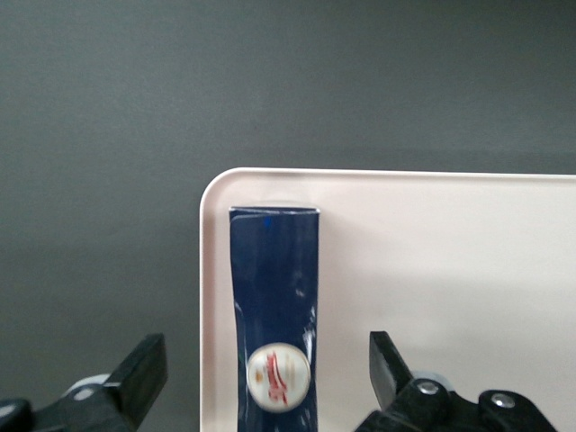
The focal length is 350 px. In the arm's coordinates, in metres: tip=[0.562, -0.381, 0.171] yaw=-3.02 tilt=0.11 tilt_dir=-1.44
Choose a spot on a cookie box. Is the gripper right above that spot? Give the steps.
Cookie box: pixel (274, 279)
Going straight down, the gripper lands at: (270, 301)
Offset right in the picture ≈ 0.004 m
Offset up in the picture ≈ 0.014 m
Picture right, in the arm's axes = (cos(yaw), sin(yaw)) = (cos(-3.02), sin(-3.02)) = (-0.993, -0.121)
Picture up, in the arm's axes = (-sin(yaw), cos(yaw)) = (0.121, -0.993)
Move = offset right × picture right + offset up × picture up = 0.004 × (-0.993, -0.121) + 0.014 × (0.121, -0.993) = (-0.002, -0.014) m
Target = tip + move = (0.562, -0.381) + (-0.002, -0.014) = (0.560, -0.395) m
Length of the move = √((-0.002)² + (-0.014)²) = 0.014 m
Lined up (within 0.02 m)? 0.014 < 0.02, so yes
